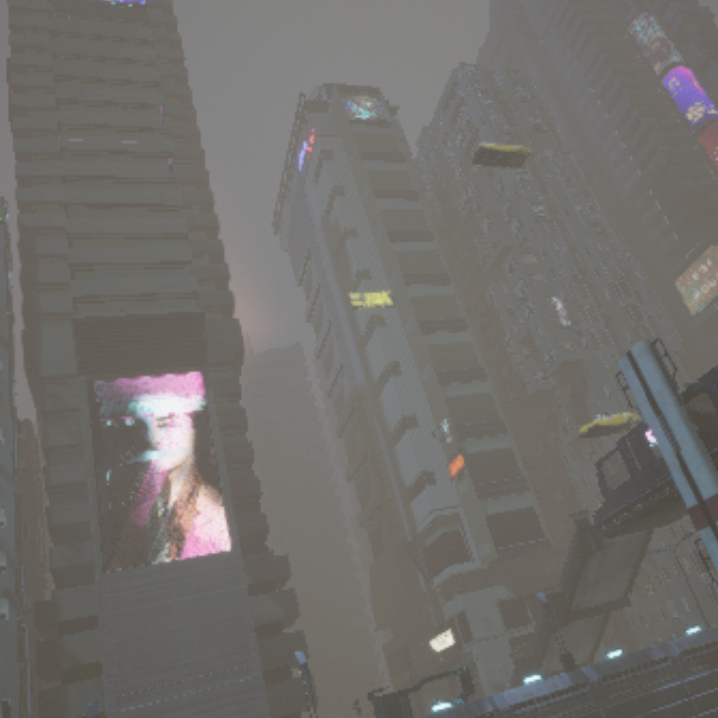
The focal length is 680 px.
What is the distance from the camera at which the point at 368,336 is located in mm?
74324

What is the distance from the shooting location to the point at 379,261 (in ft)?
250

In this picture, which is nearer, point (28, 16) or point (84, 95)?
point (84, 95)

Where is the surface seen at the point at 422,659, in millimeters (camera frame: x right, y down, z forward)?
(6448, 30161, 66835)

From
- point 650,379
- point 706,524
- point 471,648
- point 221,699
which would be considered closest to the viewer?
point 706,524

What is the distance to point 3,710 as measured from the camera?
40.2 m

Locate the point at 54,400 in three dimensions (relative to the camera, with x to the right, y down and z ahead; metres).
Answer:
(-22.86, 3.30, 52.63)

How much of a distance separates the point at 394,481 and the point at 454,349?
14.9 metres

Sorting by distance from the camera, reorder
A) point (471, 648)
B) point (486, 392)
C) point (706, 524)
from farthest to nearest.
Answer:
point (486, 392) → point (471, 648) → point (706, 524)

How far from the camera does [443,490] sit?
63080mm

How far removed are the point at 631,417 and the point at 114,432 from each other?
159 ft

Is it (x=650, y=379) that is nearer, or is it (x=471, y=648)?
(x=650, y=379)

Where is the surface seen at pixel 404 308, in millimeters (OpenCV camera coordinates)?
(4976, -5046, 71412)

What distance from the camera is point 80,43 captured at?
65272 mm

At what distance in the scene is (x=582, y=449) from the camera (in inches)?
2959

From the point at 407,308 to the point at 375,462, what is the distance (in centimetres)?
1730

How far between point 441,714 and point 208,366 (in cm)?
3380

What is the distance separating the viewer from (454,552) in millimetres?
60650

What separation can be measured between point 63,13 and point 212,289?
1195 inches

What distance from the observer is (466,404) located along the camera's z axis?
65.7 metres

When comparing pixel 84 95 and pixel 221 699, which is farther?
pixel 84 95

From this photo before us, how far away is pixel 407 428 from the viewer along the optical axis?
66476 millimetres

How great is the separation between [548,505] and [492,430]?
1912 centimetres
